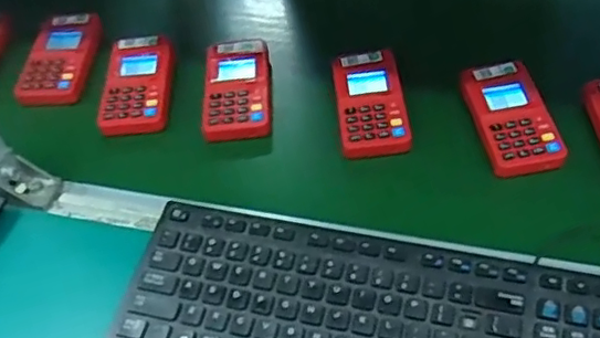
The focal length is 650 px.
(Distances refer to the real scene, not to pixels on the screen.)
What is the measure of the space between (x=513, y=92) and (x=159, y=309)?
1.189 ft

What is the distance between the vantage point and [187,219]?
1.700 feet

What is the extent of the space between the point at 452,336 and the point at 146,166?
1.690 feet

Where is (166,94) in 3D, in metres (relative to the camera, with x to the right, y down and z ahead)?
(-0.127, -0.070, 0.636)

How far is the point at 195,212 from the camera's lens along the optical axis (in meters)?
0.522

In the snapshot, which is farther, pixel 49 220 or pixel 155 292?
pixel 49 220

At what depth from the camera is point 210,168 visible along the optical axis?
2.798 ft

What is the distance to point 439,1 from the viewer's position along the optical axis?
0.950m

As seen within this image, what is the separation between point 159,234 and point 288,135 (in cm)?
38.0

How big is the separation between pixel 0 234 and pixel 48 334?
104 mm

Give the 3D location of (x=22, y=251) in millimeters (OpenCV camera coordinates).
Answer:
(-228, 69, 544)

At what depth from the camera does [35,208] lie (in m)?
0.571

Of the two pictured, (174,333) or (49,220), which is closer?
(174,333)

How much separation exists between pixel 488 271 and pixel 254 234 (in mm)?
179

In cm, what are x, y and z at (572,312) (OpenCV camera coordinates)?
(18.8, 9.9, 42.8)

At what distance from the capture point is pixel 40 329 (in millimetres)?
504

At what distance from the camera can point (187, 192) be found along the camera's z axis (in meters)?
0.847

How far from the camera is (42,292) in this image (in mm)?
524

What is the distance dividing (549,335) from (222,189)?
1.692 ft

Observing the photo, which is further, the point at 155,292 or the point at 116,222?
the point at 116,222

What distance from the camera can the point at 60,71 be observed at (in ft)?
2.217
